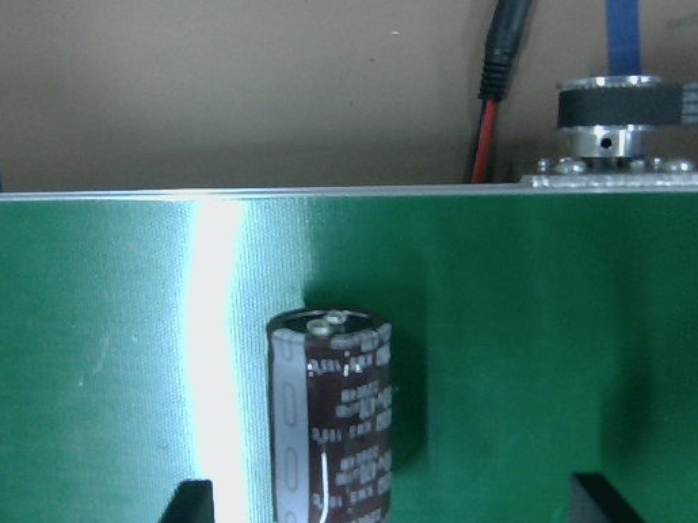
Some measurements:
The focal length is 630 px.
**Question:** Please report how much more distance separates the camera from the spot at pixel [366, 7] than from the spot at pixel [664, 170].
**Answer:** That's about 6.4 cm.

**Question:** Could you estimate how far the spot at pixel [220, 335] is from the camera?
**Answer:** The spot at pixel [220, 335] sits about 17.3 cm away.

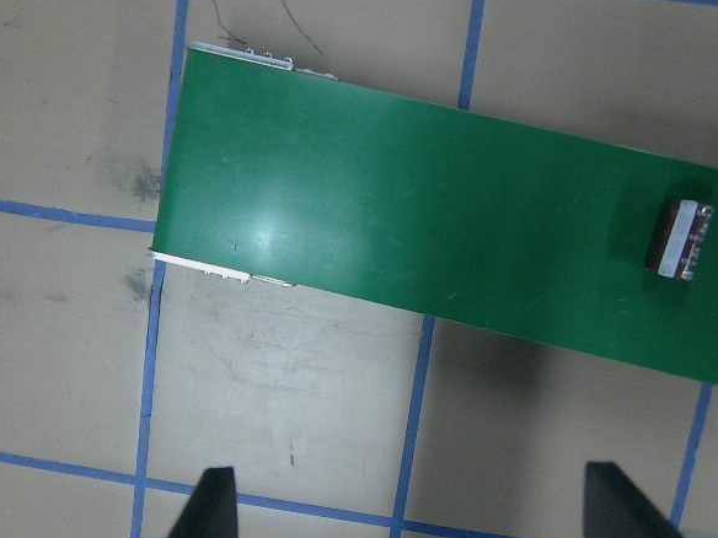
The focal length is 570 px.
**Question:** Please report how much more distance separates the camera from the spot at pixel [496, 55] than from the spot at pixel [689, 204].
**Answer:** That's about 7.4 cm.

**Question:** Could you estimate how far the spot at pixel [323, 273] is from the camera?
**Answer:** The spot at pixel [323, 273] sits about 42.5 cm away.

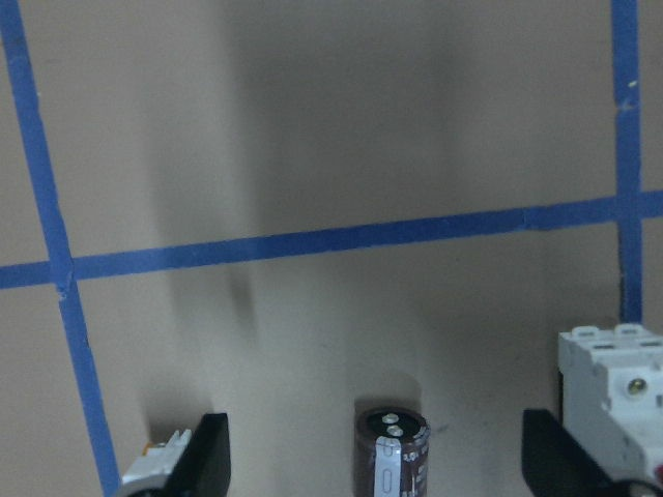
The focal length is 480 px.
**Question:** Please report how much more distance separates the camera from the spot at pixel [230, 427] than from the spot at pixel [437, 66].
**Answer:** That's about 2.9 cm.

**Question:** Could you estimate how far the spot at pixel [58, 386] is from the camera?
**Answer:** The spot at pixel [58, 386] sits about 21.7 cm away.

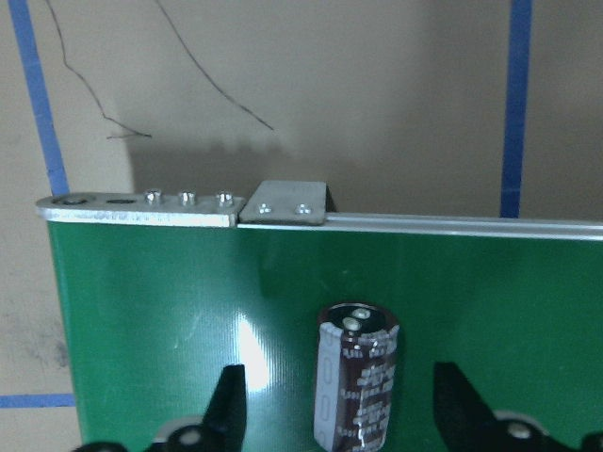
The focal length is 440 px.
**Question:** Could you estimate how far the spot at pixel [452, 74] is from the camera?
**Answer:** The spot at pixel [452, 74] sits about 21.4 cm away.

